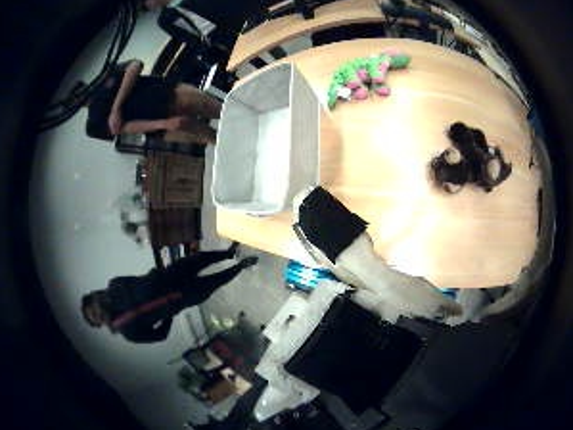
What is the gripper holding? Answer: The gripper does not appear to be holding anything.
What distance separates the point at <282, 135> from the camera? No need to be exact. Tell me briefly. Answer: I'd say 41cm.
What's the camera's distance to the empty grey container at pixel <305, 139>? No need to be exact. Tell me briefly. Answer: Maybe 29cm.
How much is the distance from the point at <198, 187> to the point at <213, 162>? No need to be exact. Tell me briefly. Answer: It's about 49cm.
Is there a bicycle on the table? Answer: No, there isn't.
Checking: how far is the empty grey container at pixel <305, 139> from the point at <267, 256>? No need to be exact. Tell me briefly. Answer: It's about 140cm.
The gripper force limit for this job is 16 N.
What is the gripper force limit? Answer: The gripper force limit is 16 N.
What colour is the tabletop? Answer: Light wood brown
